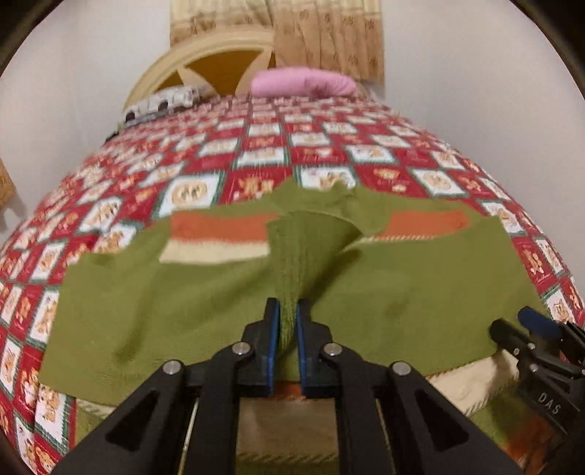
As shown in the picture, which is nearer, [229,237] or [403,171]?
[229,237]

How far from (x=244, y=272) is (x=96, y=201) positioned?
35.9 centimetres

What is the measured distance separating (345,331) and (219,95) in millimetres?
1577

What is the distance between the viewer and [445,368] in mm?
95

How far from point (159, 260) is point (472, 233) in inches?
12.17

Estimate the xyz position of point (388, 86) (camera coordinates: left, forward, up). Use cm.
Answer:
(-75.1, 119.8, 120.0)

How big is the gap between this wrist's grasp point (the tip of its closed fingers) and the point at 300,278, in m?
0.02

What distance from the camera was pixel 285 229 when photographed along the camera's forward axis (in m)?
0.13

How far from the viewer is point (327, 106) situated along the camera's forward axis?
68.9 centimetres

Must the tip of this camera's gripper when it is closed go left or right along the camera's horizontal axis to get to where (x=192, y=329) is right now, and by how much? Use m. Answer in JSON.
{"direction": "left", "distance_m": 0.056}

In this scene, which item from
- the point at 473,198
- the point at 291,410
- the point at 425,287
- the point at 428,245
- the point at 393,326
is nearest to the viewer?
the point at 291,410

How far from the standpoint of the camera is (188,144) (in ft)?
1.45

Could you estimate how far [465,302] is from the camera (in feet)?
0.42

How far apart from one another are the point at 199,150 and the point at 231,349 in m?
0.42

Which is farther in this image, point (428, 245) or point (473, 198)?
point (473, 198)

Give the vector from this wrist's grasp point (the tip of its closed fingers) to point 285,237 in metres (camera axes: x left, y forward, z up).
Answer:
(0.001, -0.003, 0.041)

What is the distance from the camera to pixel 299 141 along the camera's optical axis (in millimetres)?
394

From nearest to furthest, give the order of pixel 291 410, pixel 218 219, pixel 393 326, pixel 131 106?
pixel 291 410 < pixel 393 326 < pixel 218 219 < pixel 131 106

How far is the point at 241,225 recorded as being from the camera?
204 millimetres

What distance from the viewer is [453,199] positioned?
24.6 cm

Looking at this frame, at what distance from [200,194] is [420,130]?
25.76 inches

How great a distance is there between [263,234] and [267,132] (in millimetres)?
340

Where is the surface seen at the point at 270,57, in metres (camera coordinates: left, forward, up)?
(0.098, 1.022, 1.206)

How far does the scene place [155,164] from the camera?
1.244ft

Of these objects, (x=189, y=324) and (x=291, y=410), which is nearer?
(x=291, y=410)

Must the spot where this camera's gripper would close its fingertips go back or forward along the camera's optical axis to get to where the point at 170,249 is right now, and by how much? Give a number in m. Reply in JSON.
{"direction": "forward", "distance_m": 0.049}

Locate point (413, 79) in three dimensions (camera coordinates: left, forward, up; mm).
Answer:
(-967, 1126, 1290)
